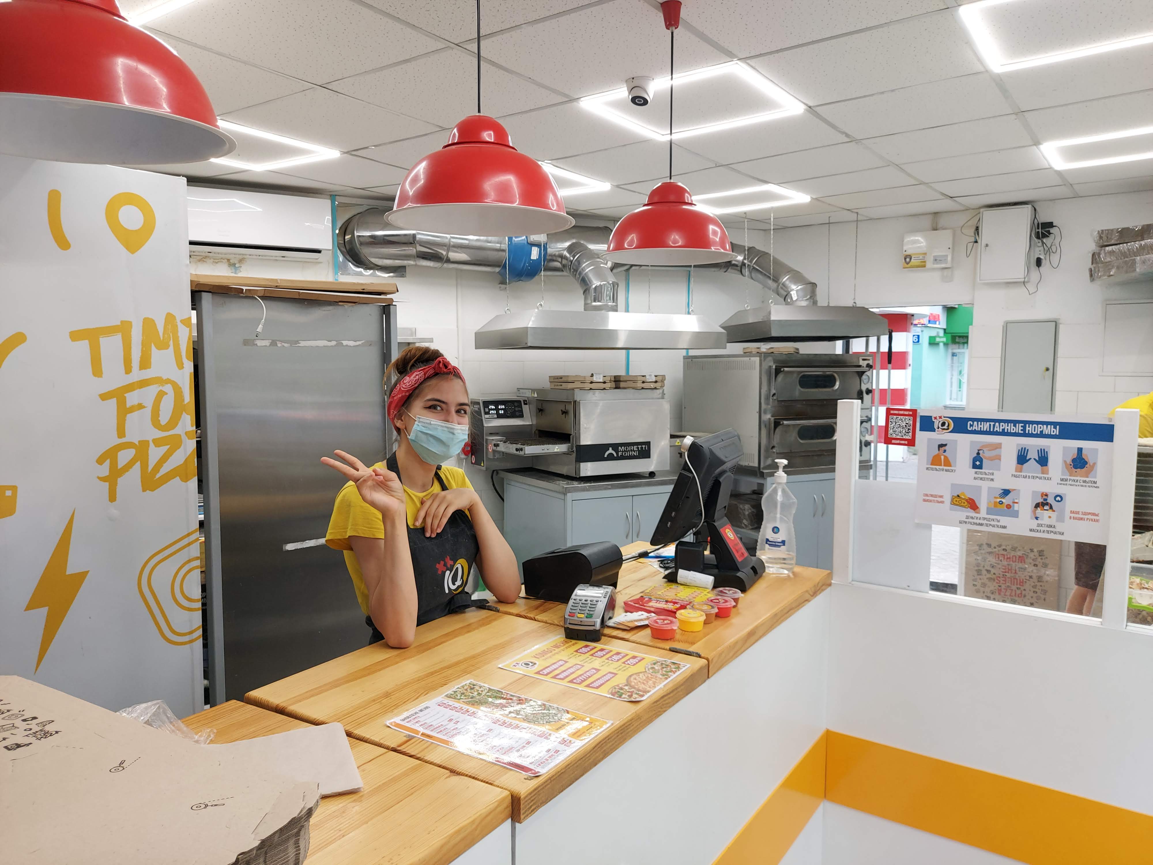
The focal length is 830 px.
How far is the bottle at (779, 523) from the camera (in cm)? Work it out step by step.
Opposite edges: (778, 459), (775, 574)
True size ≈ 31.5 cm
Apparent size = √((778 - 775)² + (574 - 459)²) = 115 px
Depth = focal length × true size / apparent size = 830 × 31.5 / 115 = 227.3 cm
